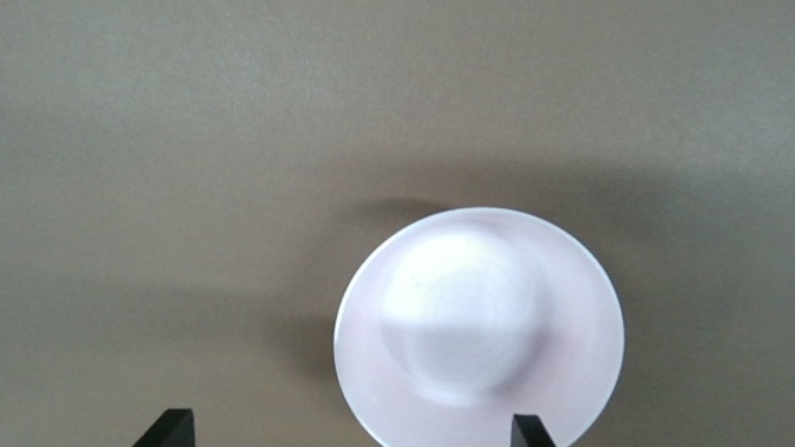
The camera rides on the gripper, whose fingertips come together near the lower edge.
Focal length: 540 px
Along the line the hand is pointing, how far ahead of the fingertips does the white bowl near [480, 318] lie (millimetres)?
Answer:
100 mm along the approach axis.
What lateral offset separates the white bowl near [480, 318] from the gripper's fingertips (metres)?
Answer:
Estimate: 0.056 m right.
